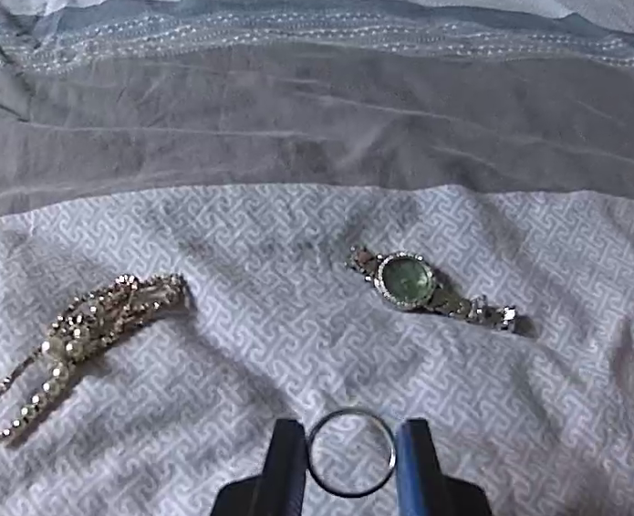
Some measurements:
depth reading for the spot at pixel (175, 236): 217 mm
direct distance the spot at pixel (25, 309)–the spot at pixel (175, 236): 66 mm
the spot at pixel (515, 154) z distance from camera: 273 mm
